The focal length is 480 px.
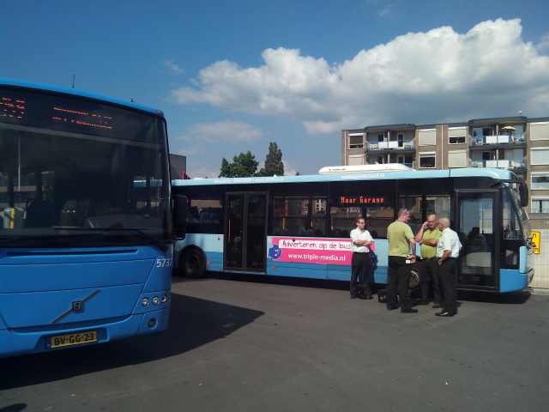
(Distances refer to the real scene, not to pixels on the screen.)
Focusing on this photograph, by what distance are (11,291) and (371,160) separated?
6639cm

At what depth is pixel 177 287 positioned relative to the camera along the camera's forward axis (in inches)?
490

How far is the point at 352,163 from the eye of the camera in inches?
2756

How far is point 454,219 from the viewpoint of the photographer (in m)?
10.7

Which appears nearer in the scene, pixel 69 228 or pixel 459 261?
pixel 69 228

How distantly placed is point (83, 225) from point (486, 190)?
854cm

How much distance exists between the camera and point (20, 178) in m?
4.84

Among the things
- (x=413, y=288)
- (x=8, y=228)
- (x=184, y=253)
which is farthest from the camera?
(x=184, y=253)

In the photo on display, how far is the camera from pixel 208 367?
585cm

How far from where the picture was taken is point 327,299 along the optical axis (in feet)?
35.9

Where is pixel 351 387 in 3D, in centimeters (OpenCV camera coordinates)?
(83, 196, 522)

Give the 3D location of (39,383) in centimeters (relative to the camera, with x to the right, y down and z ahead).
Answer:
(-258, 194, 529)

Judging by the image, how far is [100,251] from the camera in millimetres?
5324

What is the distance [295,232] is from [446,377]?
733 cm

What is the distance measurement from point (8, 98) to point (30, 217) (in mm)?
1254

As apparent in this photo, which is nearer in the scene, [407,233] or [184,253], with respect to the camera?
[407,233]

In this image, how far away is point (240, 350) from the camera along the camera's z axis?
21.7 feet

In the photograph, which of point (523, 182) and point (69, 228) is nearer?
point (69, 228)

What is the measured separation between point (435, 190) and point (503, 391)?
20.9 ft

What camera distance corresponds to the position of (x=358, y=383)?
536 cm

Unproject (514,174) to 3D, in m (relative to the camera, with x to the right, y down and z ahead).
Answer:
(5.43, -0.71, 10.94)

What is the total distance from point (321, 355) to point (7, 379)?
3739 mm

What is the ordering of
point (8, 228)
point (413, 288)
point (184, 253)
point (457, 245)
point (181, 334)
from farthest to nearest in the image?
point (184, 253), point (413, 288), point (457, 245), point (181, 334), point (8, 228)
